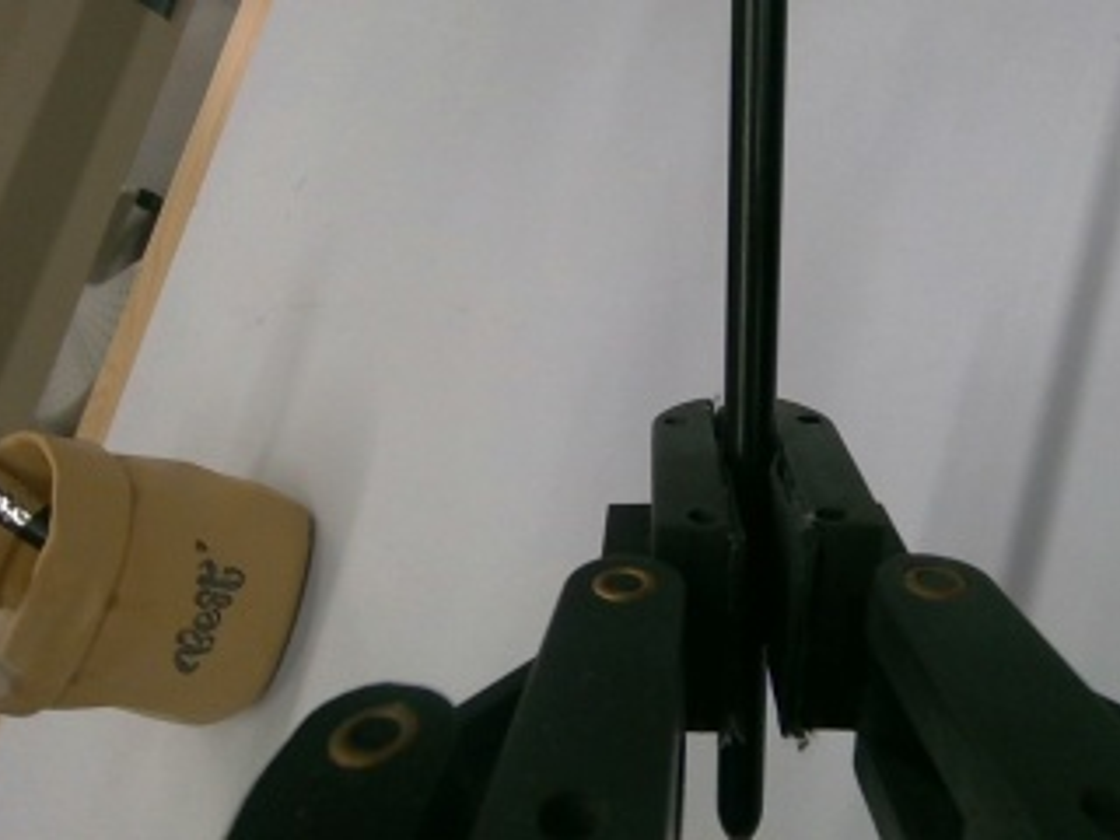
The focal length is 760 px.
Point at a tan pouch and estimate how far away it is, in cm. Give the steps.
Pixel: (155, 593)
Edge pixels: (93, 705), (145, 459)
Size in pixels = √((145 - 93)² + (705 - 459)²) = 251 px
Physical size ≈ 7.0 cm
Distance from the camera = focal length × physical size / size in pixels = 760 × 7.0 / 251 = 21.2 cm
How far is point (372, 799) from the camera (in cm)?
4.9
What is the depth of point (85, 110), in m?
1.181
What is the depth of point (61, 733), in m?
0.323
